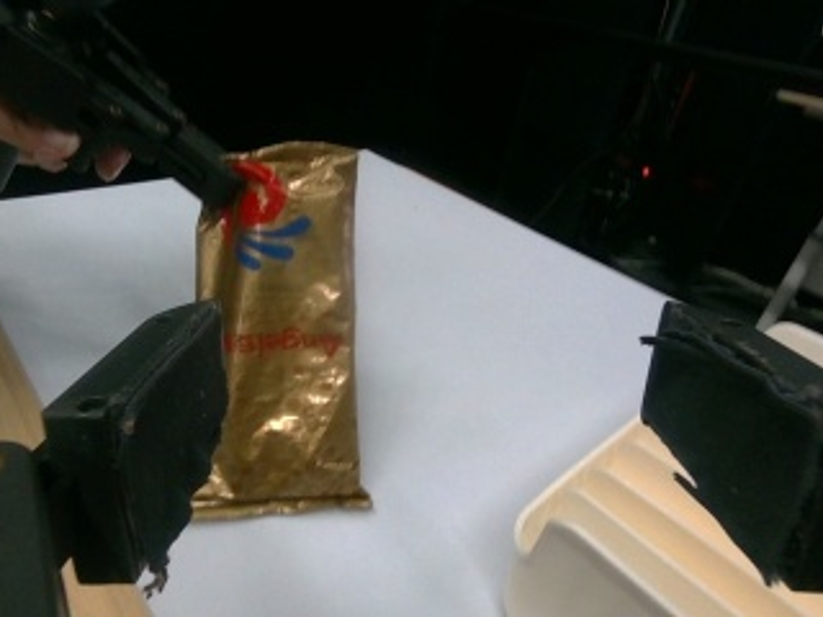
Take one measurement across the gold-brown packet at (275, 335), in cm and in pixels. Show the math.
Real size ≈ 18.4 cm
Edge pixels: (267, 148), (283, 513)
Size in pixels = sqrt((283 - 267)^2 + (513 - 148)^2) = 365 px
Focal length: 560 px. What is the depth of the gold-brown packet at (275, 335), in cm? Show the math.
Distance from the camera = focal length * real size / size in pixels = 560 * 18.4 / 365 = 28.2 cm
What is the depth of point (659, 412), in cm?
9.7
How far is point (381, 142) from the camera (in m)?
1.57
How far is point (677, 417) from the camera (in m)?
0.09
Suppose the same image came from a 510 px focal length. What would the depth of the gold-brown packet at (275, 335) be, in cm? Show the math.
Distance from the camera = focal length * real size / size in pixels = 510 * 18.4 / 365 = 25.7 cm
